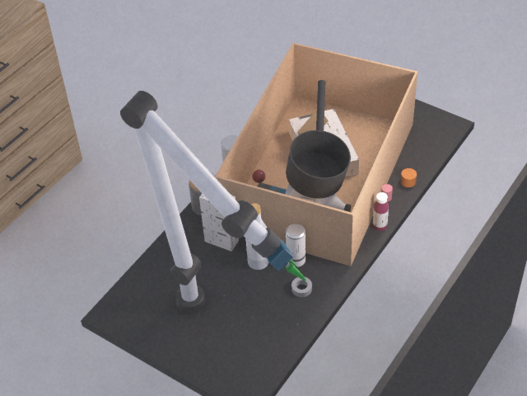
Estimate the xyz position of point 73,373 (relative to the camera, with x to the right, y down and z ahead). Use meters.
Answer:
(-0.693, 0.639, 3.794)

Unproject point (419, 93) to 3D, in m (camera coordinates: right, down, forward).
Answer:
(0.707, -0.472, 4.706)

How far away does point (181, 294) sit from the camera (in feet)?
9.197

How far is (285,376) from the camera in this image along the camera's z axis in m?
2.679

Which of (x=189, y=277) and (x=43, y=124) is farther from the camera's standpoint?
(x=43, y=124)

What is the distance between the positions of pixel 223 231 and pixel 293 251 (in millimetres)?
207

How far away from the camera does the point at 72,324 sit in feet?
12.917

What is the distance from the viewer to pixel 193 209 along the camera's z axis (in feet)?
9.975

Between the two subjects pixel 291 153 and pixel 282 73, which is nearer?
pixel 291 153

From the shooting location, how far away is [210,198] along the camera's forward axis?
7.727 feet

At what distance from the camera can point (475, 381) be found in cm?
368.2

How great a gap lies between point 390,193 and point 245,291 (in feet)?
1.738

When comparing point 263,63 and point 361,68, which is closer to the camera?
point 361,68

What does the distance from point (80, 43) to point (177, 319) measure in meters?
2.558

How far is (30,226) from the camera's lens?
14.011ft

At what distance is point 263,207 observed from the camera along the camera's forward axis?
2.865 m

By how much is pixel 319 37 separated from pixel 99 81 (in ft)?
3.517
